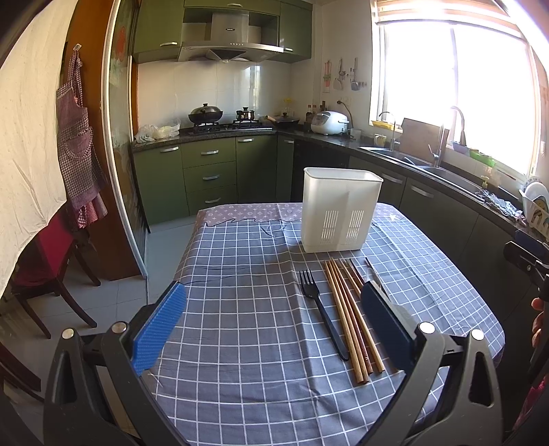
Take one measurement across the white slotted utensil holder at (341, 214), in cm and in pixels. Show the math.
True size ≈ 16.6 cm
Edges: (338, 251), (343, 168)
Size in pixels = √((343 - 338)² + (251 - 168)²) = 83 px
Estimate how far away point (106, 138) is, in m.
0.755
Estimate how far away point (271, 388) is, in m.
0.190
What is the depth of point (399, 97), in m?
1.254
